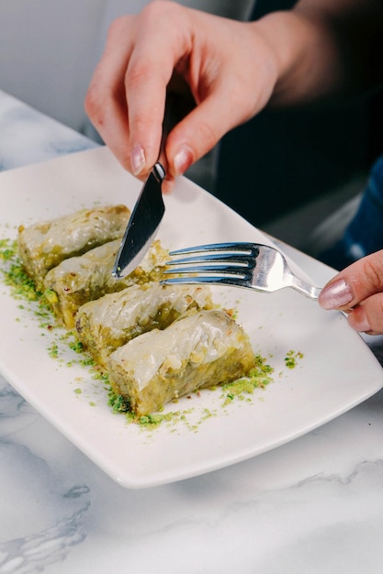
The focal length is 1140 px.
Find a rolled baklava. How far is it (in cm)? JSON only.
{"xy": [180, 359], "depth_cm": 57.6}
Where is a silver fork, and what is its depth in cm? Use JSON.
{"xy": [236, 267], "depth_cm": 60.4}
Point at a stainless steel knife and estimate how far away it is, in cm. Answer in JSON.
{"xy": [141, 224], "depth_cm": 63.8}
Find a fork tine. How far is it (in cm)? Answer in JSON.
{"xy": [219, 248], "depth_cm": 61.9}
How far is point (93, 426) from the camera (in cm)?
54.3
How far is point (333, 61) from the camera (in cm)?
90.8
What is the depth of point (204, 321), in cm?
59.7
